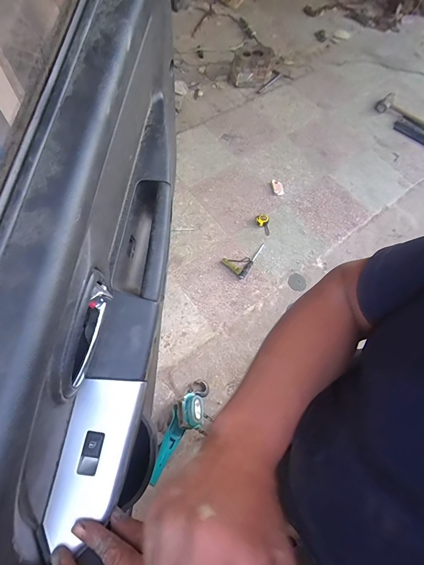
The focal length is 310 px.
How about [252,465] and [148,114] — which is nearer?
[252,465]

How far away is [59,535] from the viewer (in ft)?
2.310

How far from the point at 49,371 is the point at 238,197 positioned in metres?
1.636

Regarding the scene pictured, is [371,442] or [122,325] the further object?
[122,325]

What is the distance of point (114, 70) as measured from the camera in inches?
12.92

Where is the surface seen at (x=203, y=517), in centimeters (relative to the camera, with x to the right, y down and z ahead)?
(-0.5, 14.7, 19.4)

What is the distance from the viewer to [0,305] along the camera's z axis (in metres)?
0.244

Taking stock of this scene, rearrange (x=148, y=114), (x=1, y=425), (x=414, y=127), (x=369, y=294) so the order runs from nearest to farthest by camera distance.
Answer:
(x=1, y=425), (x=369, y=294), (x=148, y=114), (x=414, y=127)

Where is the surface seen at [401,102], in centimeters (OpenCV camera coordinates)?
(129.0, -123.0, 211.8)

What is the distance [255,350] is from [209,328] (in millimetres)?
238

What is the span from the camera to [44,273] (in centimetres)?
26.0

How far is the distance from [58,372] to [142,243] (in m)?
0.255

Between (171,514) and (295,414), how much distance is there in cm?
13.9

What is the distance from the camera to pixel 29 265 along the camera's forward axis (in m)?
0.257

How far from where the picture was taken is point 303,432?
0.385 meters

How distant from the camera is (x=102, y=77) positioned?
0.318 m

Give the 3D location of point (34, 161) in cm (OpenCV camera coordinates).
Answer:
(-15.9, -10.9, 27.9)

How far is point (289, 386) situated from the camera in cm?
31.2

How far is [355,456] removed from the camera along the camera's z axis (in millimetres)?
281

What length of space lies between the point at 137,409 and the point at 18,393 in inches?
6.49

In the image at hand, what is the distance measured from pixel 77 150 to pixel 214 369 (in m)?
1.246

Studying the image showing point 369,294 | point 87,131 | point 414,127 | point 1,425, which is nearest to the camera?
point 1,425
